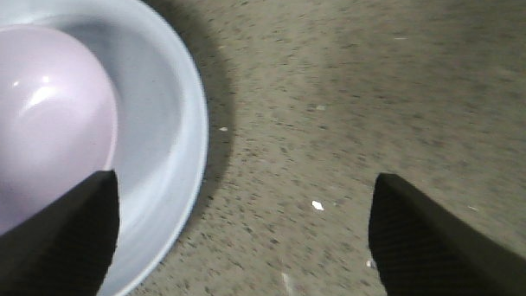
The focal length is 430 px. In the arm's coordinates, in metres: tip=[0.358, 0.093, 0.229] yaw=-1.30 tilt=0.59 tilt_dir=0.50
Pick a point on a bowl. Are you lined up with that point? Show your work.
Bowl: pixel (44, 103)
Where the gripper would land: (280, 191)
Error right in the image ≈ -0.162 m
Error up in the image ≈ 0.057 m
Image right, in the arm's axes = (cos(yaw), sin(yaw)) = (cos(-1.30), sin(-1.30)) = (0.267, -0.964)
Image up, in the arm's axes = (-sin(yaw), cos(yaw)) = (0.964, 0.267)
Move = error right × image right + error up × image up = -0.162 × (0.267, -0.964) + 0.057 × (0.964, 0.267) = (0.012, 0.171) m
Goal = tip + move = (0.358, 0.093) + (0.012, 0.171) = (0.370, 0.264) m
Distance to move = √(0.012² + 0.171²) = 0.171 m
Lined up (within 0.02 m)? 0.171 ≥ 0.02, so no
